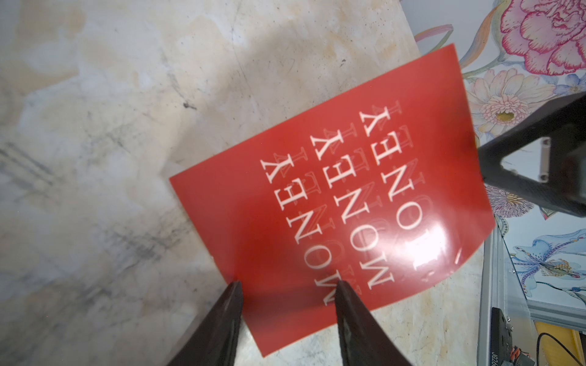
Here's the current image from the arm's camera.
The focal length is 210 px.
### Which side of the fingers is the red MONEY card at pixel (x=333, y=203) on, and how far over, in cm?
right 2.0

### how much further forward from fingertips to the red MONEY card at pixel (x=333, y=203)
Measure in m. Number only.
0.018

